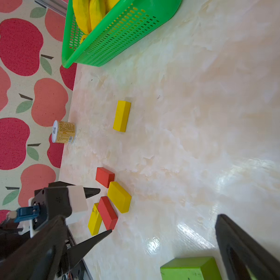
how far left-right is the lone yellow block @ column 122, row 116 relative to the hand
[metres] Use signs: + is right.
-0.035
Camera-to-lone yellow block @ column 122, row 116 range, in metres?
0.330
